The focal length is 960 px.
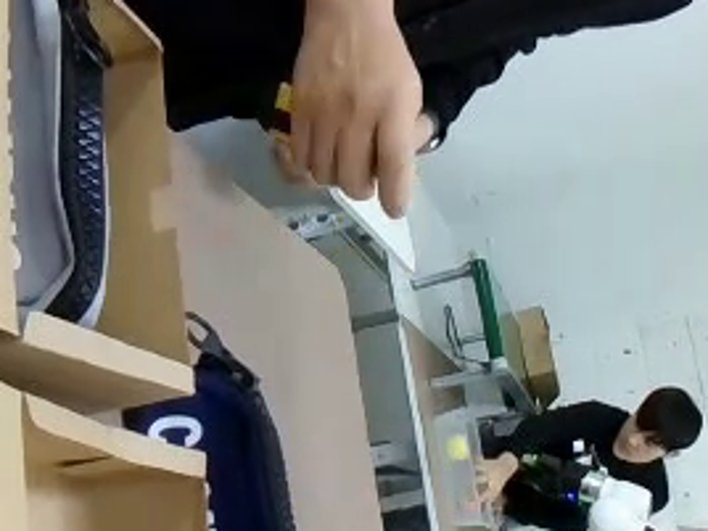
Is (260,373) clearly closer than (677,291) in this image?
Yes

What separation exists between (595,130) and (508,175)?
38.6 centimetres

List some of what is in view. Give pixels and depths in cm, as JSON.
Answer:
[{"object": "grey case", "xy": [46, 136], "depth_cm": 45.9}, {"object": "navy case", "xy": [239, 505], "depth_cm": 65.4}]

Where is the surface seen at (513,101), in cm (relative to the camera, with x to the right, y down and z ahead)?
(53.5, -55.8, 318.2)

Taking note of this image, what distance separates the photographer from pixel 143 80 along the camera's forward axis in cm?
61.3

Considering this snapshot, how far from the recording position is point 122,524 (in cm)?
54.9

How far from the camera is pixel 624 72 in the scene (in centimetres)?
306.2

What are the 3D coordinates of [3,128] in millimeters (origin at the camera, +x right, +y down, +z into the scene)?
(-161, -65, 420)

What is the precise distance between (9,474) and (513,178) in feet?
10.926

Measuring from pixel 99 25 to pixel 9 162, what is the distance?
20.9 cm

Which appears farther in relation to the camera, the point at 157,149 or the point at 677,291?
the point at 677,291

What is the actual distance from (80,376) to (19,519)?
11.7cm

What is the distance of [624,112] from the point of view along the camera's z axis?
10.672 feet

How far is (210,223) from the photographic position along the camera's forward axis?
878mm

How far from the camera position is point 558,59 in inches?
117.93

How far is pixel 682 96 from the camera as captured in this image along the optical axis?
3.181m

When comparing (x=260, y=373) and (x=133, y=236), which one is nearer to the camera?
(x=133, y=236)

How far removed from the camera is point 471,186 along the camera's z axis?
3603mm
